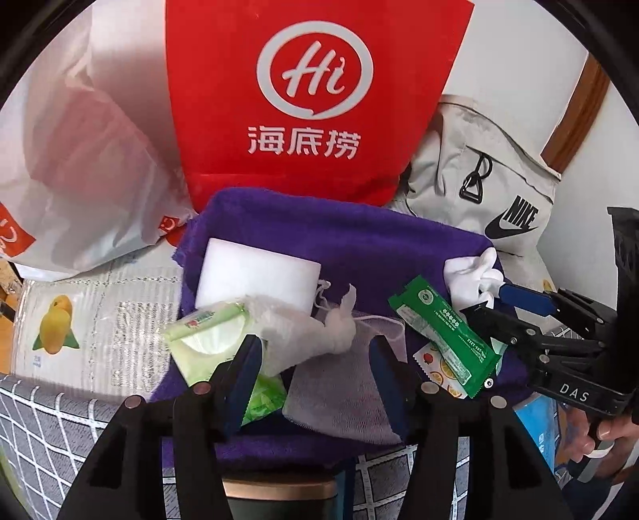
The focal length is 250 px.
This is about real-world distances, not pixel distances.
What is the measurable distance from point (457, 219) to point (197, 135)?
29.4 centimetres

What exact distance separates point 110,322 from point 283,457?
18.6 cm

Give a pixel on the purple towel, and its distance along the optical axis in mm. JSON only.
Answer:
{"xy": [320, 236], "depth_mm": 241}

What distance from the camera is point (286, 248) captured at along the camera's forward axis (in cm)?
22.9

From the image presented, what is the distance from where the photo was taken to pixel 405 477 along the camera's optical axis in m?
0.142

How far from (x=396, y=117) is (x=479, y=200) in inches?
6.04

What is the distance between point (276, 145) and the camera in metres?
0.186

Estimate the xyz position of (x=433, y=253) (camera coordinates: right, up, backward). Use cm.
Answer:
(13.8, 2.9, -26.3)

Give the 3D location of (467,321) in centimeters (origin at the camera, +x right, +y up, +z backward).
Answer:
(15.2, -4.4, -20.9)

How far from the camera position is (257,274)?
6.21 inches

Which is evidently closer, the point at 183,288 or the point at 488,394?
the point at 183,288

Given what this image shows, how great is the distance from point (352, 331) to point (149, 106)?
0.895 feet

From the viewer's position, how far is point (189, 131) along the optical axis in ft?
0.520

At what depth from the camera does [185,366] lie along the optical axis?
0.122 metres

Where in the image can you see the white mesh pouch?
(340, 384)

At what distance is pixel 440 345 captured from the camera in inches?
7.74

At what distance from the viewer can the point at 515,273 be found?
303 mm

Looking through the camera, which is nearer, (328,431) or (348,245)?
(328,431)

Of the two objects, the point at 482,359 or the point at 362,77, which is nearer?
the point at 362,77
